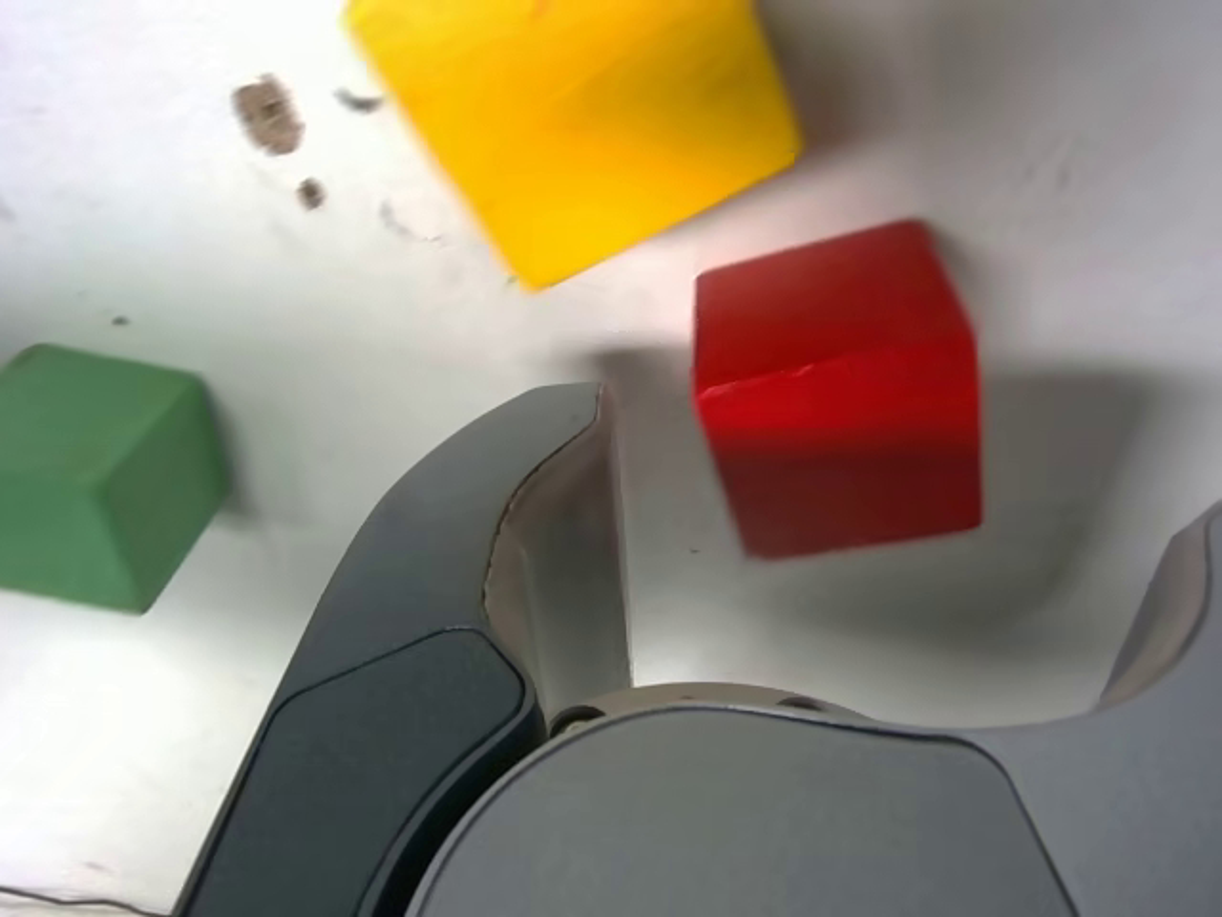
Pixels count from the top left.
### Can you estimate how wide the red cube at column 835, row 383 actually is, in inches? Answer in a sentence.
The span of the red cube at column 835, row 383 from edge to edge is 1.6in.

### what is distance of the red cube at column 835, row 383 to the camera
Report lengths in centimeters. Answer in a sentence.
From the viewpoint of this photo, the red cube at column 835, row 383 is 10.8cm away.

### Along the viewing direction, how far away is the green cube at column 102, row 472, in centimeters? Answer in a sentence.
The range from the camera to the green cube at column 102, row 472 is 14.7cm.

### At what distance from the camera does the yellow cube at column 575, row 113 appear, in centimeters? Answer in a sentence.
Measured from the camera, the yellow cube at column 575, row 113 is 8.6cm away.

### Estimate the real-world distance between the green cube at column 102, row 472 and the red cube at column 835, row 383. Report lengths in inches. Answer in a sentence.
The estimated distance from the red cube at column 835, row 383 to the green cube at column 102, row 472 is 5.5in.

